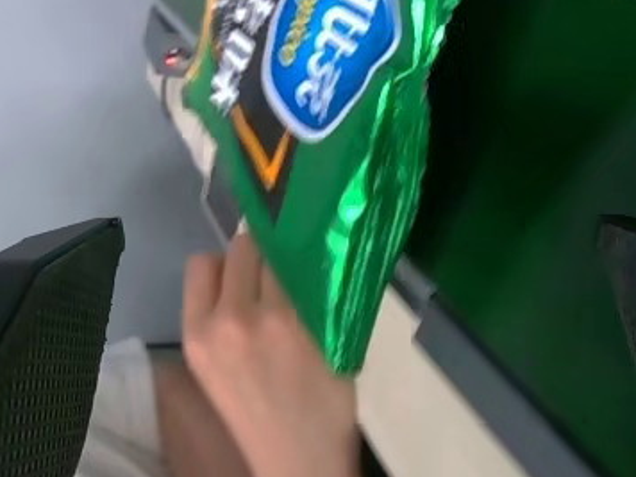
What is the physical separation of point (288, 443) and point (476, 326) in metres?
0.21

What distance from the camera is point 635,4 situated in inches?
4.66

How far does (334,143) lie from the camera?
152mm

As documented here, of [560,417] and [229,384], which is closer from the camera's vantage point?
[560,417]

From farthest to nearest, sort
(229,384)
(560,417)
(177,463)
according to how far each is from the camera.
(177,463), (229,384), (560,417)

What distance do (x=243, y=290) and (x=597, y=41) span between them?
24.0 centimetres

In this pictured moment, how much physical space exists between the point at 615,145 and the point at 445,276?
0.05 meters

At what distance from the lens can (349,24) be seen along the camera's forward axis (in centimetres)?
14.7

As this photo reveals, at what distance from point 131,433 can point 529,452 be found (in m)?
0.53

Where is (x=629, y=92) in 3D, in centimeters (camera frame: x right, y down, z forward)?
(5.3, -2.5, 11.9)

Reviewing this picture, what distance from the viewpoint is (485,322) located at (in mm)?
149

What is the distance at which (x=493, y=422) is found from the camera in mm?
147

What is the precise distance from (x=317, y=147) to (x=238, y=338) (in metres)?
0.19

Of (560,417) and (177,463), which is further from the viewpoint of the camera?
(177,463)

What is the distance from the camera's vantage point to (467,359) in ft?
0.50

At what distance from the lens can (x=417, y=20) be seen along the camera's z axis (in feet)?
0.41

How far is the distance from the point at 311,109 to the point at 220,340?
0.19 m

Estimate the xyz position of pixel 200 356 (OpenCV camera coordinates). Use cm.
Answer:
(-5.6, 5.6, 34.1)

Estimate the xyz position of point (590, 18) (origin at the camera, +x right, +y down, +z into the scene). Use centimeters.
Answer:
(4.9, -4.0, 12.4)

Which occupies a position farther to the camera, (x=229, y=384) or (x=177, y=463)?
(x=177, y=463)

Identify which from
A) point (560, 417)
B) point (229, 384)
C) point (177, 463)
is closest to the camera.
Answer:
point (560, 417)

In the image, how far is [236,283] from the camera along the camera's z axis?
34.1 cm

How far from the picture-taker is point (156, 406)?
627mm
